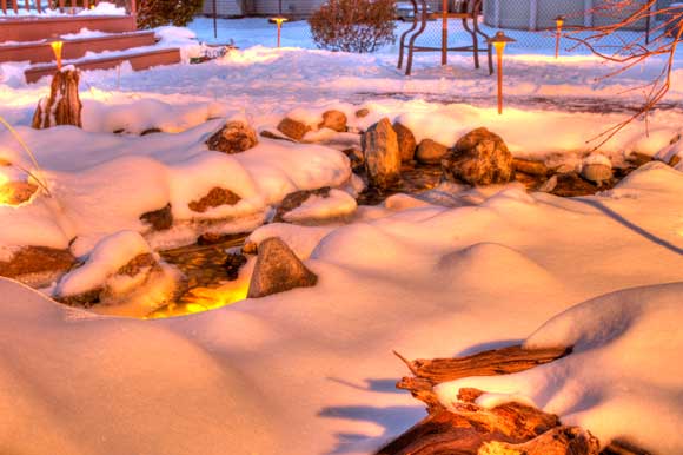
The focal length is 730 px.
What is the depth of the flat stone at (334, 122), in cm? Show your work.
Edge pixels: (318, 127), (348, 127)
True size ≈ 31.7 cm
Apparent size = 348 − 318 = 30 px
Distance = focal length × true size / apparent size = 730 × 31.7 / 30 = 771.4 cm
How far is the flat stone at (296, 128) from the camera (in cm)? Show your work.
Edge pixels: (280, 120), (305, 135)
True size ≈ 30.3 cm
Apparent size = √((305 − 280)² + (135 − 120)²) = 29 px
Distance = focal length × true size / apparent size = 730 × 30.3 / 29 = 762.7 cm
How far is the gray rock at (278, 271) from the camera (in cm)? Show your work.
Edge pixels: (250, 278), (318, 278)
True size ≈ 32.9 cm
Apparent size = 318 − 250 = 68 px
Distance = focal length × true size / apparent size = 730 × 32.9 / 68 = 353.2 cm
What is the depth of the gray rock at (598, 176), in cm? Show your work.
Edge pixels: (580, 175), (613, 175)
True size ≈ 28.4 cm
Apparent size = 613 − 580 = 33 px
Distance = focal length × true size / apparent size = 730 × 28.4 / 33 = 628.2 cm
